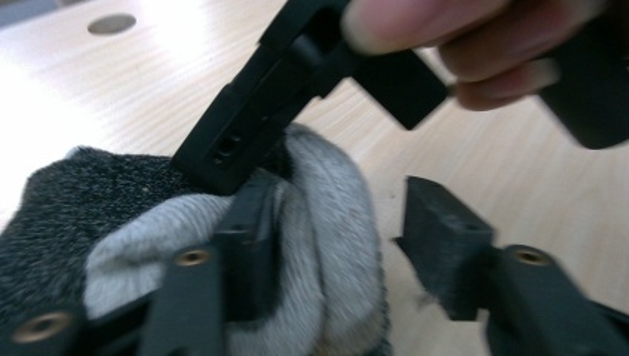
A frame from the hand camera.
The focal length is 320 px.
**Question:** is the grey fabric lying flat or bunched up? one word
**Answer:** bunched

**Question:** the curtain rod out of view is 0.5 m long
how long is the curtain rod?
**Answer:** the curtain rod is 0.5 m long, going by the note.

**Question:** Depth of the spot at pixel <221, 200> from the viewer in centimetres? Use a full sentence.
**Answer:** Along the camera's viewing axis, the spot at pixel <221, 200> is 10.8 cm out.

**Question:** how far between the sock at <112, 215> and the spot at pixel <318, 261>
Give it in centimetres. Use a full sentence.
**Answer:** The distance of the sock at <112, 215> from the spot at pixel <318, 261> is about 8.3 cm.

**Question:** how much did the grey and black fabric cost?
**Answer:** i can't tell what the fabric cost from a photo.

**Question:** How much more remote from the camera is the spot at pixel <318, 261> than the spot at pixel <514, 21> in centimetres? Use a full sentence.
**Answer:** Seen from the camera, the spot at pixel <318, 261> lies further off than the spot at pixel <514, 21> by about 2.3 cm.

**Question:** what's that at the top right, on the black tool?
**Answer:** a person's fingers

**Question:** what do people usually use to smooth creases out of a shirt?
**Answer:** an iron

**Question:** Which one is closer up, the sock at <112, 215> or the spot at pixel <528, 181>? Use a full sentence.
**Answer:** In this photo, of the sock at <112, 215> and the spot at pixel <528, 181>, the one closer to the camera is the sock at <112, 215>.

